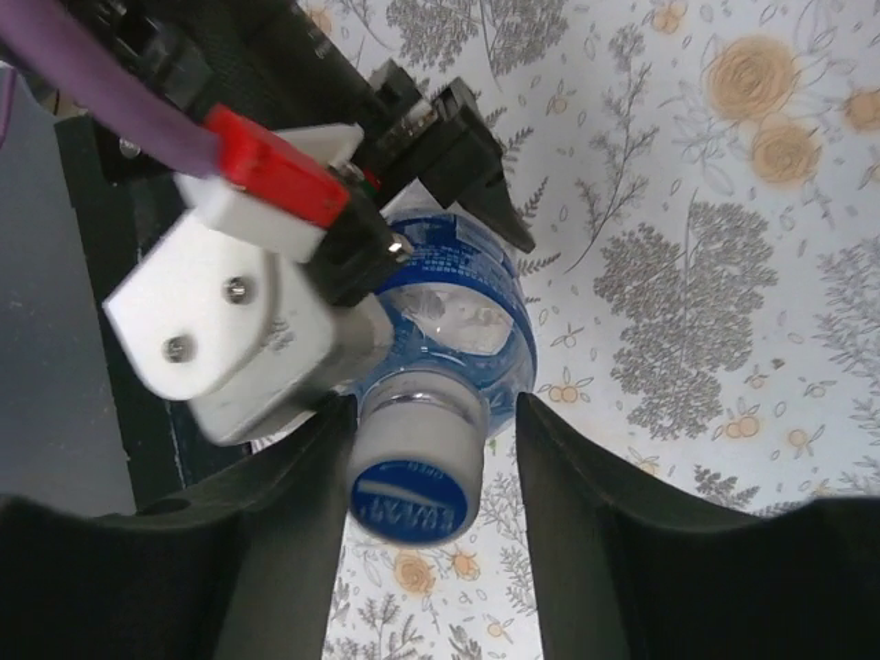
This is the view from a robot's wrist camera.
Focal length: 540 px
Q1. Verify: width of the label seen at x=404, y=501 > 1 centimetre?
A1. yep

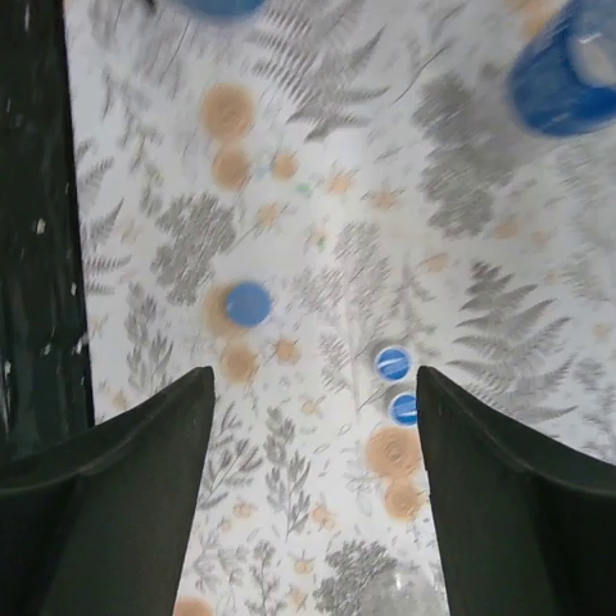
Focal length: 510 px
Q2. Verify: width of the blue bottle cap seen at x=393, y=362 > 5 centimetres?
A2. nope

